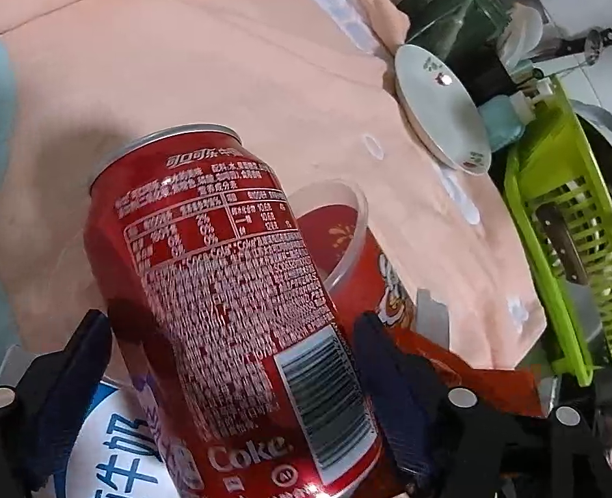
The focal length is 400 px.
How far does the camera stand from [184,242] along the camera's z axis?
0.340 feet

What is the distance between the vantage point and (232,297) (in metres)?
0.101

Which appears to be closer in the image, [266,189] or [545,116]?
[266,189]

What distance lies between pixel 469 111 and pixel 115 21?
18.10 inches

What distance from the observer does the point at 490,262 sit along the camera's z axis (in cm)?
41.6

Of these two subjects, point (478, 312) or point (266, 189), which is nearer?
point (266, 189)

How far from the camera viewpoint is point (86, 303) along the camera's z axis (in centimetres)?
16.1

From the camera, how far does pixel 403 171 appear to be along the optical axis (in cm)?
37.1

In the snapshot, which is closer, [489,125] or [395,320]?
[395,320]

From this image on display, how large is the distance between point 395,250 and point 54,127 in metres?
0.258

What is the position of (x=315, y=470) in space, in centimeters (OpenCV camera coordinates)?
(0.5, 5.6, 9.1)

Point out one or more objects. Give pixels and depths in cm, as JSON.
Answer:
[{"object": "milk carton", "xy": [125, 469], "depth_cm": 11.5}, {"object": "red can", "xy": [229, 299], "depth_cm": 10.1}, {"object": "red paper cup", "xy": [359, 247], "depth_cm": 16.5}, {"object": "peach towel", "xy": [164, 52], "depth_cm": 23.2}]

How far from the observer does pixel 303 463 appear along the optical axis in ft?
0.298

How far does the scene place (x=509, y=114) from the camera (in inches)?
19.09

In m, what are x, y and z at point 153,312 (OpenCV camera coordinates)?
(-0.040, 0.018, 0.102)

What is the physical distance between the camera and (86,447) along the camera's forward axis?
10.8cm

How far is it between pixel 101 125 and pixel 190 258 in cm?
13.7

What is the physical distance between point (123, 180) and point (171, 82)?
0.151m
